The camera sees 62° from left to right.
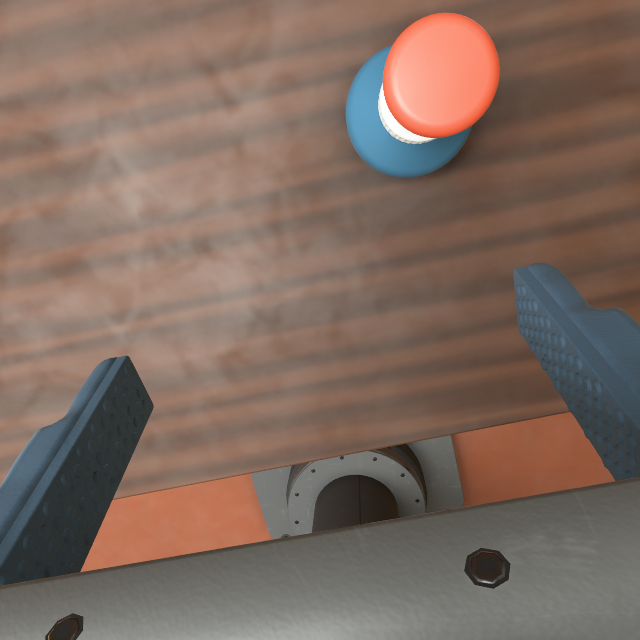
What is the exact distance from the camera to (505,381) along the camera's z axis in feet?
0.991

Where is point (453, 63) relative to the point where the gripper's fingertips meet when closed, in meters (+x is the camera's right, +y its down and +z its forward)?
(0.039, -0.081, -0.001)

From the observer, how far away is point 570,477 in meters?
1.163

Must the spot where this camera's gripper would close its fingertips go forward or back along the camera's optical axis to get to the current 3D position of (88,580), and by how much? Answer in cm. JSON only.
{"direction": "back", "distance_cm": 8.4}

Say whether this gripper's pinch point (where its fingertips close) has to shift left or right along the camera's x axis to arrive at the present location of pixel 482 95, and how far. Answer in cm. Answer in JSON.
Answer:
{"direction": "right", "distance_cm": 4.7}

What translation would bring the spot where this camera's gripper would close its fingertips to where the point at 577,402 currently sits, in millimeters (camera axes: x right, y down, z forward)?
(55, 11, -41)

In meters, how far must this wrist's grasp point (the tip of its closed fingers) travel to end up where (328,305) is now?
0.143

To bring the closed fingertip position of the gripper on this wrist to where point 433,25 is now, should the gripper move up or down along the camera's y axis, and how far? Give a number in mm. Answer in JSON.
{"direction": "up", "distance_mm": 90}

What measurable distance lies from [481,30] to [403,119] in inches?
1.25

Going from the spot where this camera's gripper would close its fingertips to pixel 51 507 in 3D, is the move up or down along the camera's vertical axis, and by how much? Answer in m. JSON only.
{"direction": "down", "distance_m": 0.032}

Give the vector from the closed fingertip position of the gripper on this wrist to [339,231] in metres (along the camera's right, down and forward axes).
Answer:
(0.010, -0.054, 0.131)

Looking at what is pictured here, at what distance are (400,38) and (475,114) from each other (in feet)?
0.102

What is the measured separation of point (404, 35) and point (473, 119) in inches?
1.23

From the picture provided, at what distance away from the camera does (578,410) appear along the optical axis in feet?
0.366

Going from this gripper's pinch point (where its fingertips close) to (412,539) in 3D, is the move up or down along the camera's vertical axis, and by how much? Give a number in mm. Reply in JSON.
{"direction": "down", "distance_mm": 20}

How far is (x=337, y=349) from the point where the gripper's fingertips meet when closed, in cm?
14.9

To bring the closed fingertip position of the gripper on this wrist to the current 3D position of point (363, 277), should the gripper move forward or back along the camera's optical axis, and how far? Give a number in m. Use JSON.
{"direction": "forward", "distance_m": 0.137}

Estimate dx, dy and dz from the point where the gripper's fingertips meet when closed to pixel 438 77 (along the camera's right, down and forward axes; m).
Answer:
(0.034, -0.077, 0.001)

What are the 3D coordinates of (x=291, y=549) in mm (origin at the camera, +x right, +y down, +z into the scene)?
(-4, 29, 66)

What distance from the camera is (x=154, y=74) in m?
0.270
